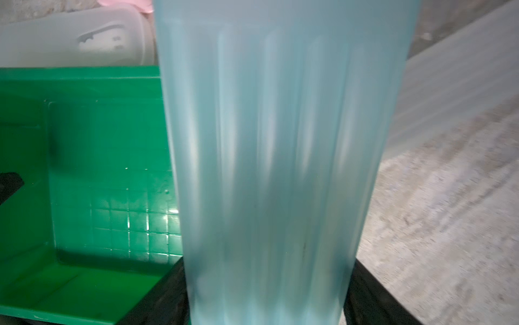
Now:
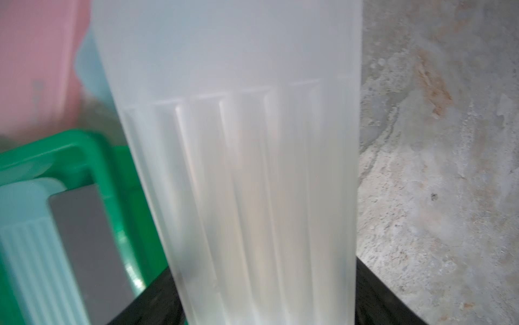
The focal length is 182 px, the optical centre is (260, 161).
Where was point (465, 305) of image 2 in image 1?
out of view
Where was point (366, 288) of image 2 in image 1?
on the gripper
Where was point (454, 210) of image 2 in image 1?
out of view
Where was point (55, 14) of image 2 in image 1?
out of view
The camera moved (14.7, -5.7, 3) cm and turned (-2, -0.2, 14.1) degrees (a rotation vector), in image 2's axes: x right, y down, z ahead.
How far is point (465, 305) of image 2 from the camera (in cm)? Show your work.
Same point in image 1: out of view, so can't triangulate
Depth by eye ≈ 17.3 cm
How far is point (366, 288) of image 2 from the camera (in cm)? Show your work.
Same point in image 1: it moves with the camera, so can't triangulate
Depth by eye ≈ 7.3 cm
